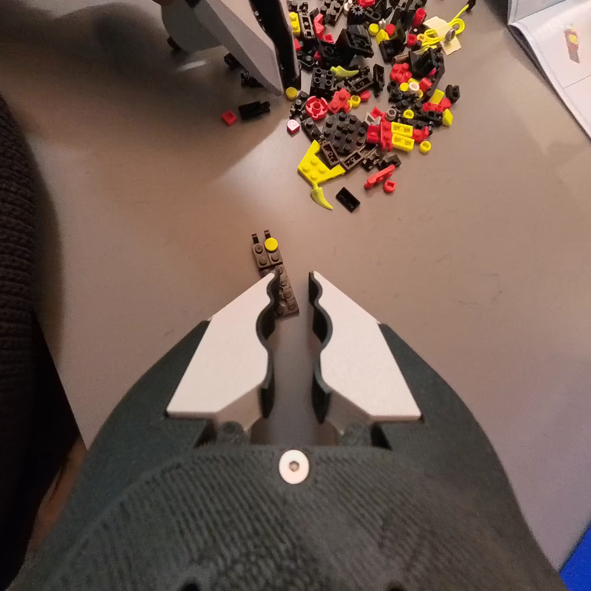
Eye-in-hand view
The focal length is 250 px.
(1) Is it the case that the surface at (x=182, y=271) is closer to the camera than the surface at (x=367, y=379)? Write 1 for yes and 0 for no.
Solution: 0
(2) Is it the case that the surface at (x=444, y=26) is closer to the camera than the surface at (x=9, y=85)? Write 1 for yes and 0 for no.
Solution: 0
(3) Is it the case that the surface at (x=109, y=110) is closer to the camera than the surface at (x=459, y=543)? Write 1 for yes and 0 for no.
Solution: 0
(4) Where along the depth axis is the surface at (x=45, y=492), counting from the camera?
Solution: around 151 millimetres
